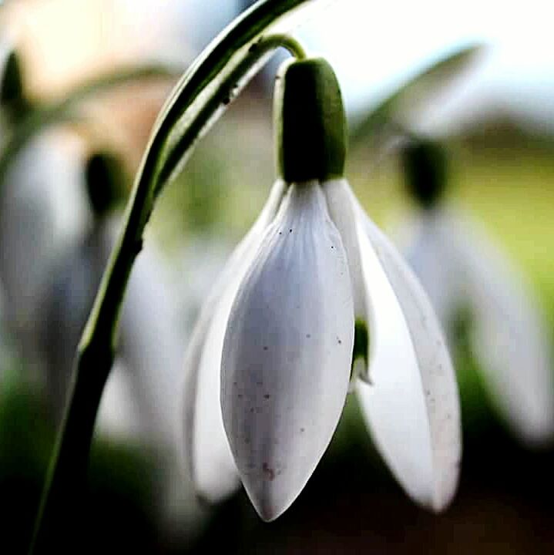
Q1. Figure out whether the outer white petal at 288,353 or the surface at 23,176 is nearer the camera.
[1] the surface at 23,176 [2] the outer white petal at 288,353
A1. 2

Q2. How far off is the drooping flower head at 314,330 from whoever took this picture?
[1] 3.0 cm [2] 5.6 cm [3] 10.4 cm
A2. 3

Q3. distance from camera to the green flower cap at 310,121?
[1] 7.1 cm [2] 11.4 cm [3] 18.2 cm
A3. 2

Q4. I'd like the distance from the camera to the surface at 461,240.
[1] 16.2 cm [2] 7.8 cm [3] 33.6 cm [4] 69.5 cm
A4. 1

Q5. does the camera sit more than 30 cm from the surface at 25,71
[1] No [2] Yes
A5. 1

